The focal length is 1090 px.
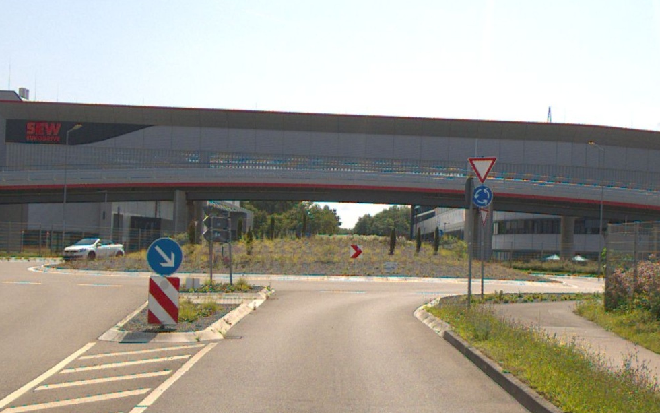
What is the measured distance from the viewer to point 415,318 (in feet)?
75.7

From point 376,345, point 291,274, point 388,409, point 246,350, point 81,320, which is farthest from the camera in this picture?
point 291,274

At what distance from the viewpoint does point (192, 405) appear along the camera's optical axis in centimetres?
1035

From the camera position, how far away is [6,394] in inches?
437

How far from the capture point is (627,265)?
82.2 ft

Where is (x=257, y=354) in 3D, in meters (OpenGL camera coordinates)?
(-1.01, -1.99, -15.25)

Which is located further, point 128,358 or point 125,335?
point 125,335

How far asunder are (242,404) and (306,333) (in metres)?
8.13

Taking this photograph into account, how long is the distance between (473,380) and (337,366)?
6.76 ft

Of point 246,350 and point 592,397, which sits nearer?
point 592,397

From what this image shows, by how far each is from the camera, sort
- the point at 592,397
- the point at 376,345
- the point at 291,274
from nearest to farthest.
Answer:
the point at 592,397 < the point at 376,345 < the point at 291,274

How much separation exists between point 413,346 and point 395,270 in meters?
28.4

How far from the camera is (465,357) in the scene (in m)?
15.1

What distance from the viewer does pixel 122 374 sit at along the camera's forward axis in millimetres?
12597

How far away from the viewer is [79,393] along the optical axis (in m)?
11.1

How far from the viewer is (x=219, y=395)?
11.1 metres

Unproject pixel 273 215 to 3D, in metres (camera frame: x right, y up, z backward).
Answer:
(-3.23, -0.49, -61.85)

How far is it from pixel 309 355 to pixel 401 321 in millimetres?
7147

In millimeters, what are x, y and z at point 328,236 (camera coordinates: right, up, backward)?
(-94, -1562, -58033)

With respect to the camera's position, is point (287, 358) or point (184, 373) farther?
point (287, 358)

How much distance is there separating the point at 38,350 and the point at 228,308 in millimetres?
8576

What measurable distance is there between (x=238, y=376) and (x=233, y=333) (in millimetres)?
5890

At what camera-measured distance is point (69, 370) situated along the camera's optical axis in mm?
13168
